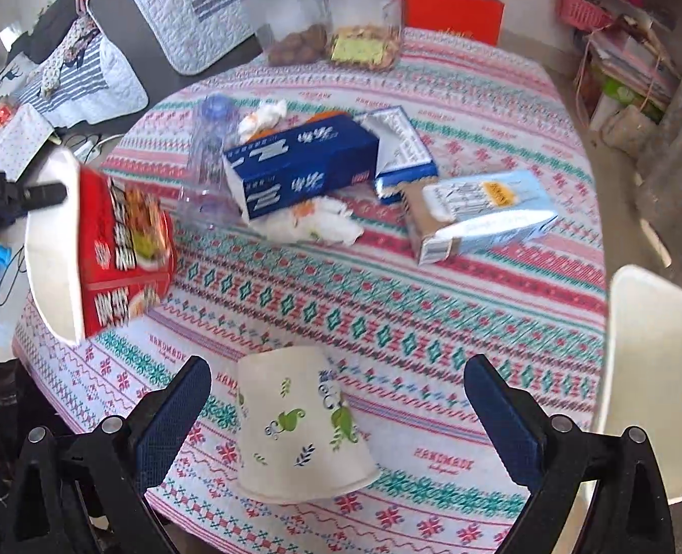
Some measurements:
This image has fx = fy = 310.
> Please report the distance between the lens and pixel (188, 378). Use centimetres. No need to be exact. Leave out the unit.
9
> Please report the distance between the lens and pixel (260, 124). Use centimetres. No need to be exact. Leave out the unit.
28
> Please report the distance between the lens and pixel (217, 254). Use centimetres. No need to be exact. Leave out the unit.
25
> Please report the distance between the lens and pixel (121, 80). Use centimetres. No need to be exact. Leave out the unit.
48
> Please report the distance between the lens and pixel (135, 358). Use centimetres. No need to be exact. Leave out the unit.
21
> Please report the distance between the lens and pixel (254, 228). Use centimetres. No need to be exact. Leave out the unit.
23
